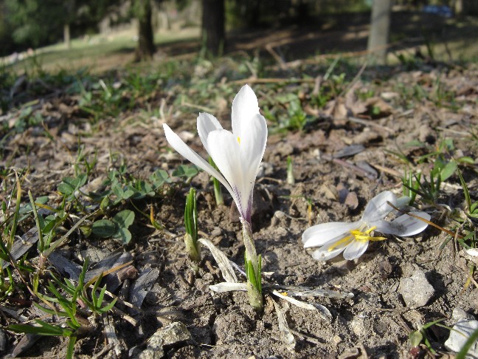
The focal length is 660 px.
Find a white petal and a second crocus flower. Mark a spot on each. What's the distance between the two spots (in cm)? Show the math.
White petal: pixel (252, 149), depth ≈ 28.7 cm
Second crocus flower: pixel (362, 229), depth ≈ 35.2 cm
Difference in the image plane ≈ 7.2 cm
Depth difference = 35.2 − 28.7 = 6.5 cm
Straight-line distance = √(difference in the image plane² + depth difference²) = √(7.2² + 6.5²) = 9.7 cm
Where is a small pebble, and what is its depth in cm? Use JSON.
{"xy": [416, 289], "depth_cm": 32.8}
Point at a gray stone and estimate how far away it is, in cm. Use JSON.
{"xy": [169, 335], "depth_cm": 30.3}
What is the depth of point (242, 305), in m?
0.326
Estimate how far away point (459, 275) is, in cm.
33.9
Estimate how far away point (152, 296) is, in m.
0.333
